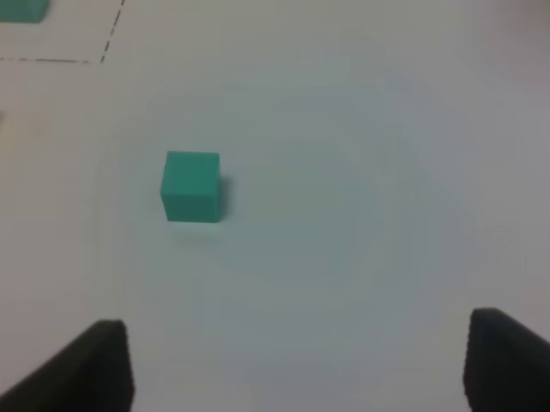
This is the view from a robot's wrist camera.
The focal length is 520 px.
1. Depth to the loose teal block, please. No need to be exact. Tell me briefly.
The range from the camera to the loose teal block is 0.38 metres.
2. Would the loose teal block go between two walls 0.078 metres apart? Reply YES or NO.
YES
